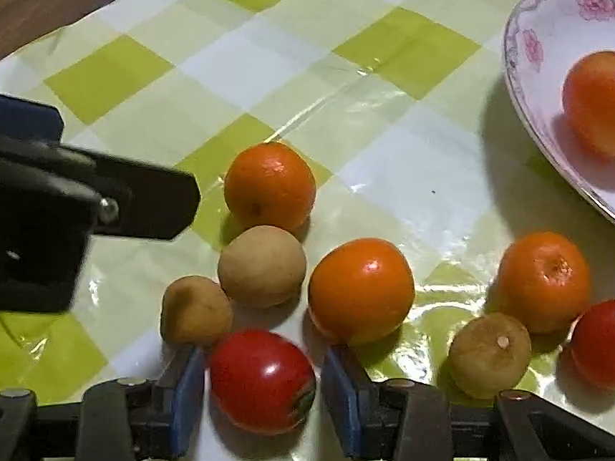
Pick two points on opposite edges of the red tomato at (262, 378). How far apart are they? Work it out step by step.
Actual size: about 2.7 cm
Opposite edges: (262, 331), (262, 435)
Size in pixels = 435 - 331 = 104 px
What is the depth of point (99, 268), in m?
0.202
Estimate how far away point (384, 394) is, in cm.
9.9
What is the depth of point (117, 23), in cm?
29.6
